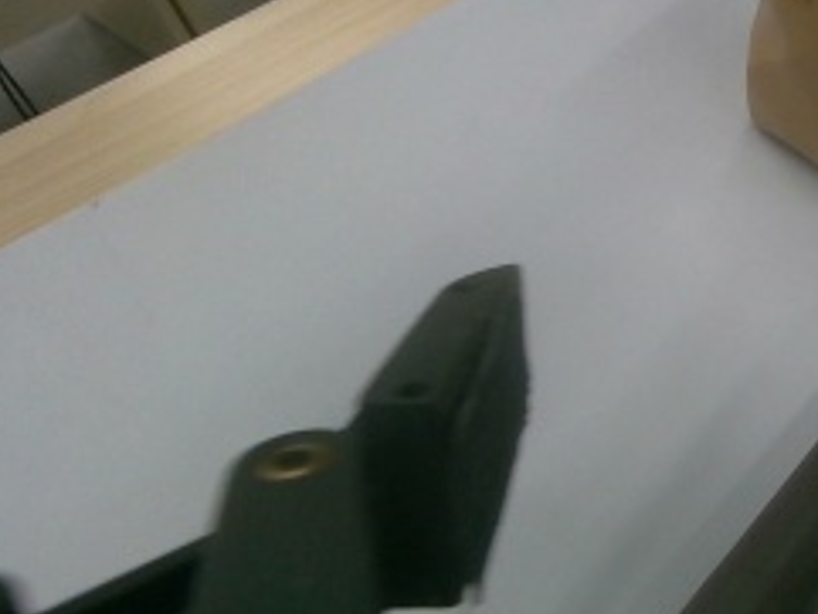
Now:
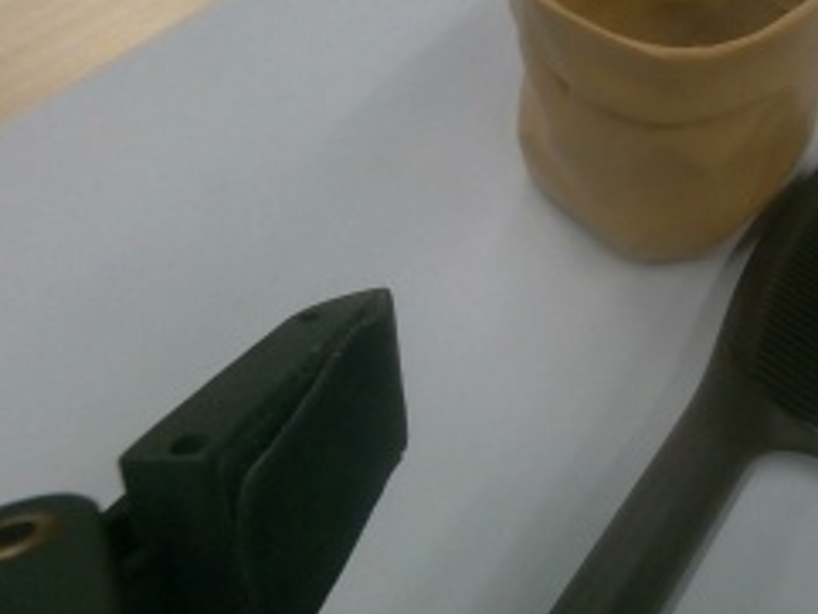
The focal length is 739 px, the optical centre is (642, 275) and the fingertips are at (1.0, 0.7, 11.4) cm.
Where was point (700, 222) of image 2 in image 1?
out of view
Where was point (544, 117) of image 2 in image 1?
[781, 35]
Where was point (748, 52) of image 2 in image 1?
out of view
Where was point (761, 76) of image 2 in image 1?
out of view
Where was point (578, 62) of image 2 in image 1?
out of view
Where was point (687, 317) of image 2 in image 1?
out of view
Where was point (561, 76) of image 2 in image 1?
out of view
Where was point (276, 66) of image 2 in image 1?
[518, 41]
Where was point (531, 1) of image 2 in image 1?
out of view
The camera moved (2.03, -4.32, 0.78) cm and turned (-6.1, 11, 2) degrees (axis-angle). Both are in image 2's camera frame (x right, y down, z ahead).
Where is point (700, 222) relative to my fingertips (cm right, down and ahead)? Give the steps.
In image 1: out of view, so can't triangulate
Estimated depth ~ 18.7 cm
Right of the camera = (x - centre x) * depth / focal length = (700 - 642) * 18.7 / 739 = 1.5 cm
Down from the camera = (y - centre y) * depth / focal length = (222 - 275) * 18.7 / 739 = -1.3 cm
From the fingertips = (right, down, depth) - fingertips = (1.5, -1.3, 18.7) - (1.0, 0.7, 11.4) = (0.5, -2.0, 7.3) cm
Is that point where the fingertips would close? no
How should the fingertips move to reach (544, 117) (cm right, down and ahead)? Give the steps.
In image 1: (781, 35)
Lens distortion: small
Without the rotation = (781, 35) rotated by (6.1, -11, -2) degrees = (630, -53)
Shift in y = -53 - 117 = -170 px
Pixels from centre = -53 - 275 = -328 px
Depth = (focal length * move down - pixels from centre * move ahead) / shift = (739 * (-4.32) - (-328) * 0.78) / (-170) = (-3192.48 - (-255.84)) / (-170) = -2936.64 / (-170) = 17.3 cm
Right of the camera = (x - centre x) * depth / focal length = (544 - 642) * 17.3 / 739 = -2.3 cm
Down from the camera = (y - centre y) * depth / focal length = (117 - 275) * 17.3 / 739 = -3.7 cm
From the fingertips = (right, down, depth) - fingertips = (-2.3, -3.7, 17.3) - (1.0, 0.7, 11.4) = (-3.3, -4.4, 5.9) cm
Is that point where the fingertips would close? no
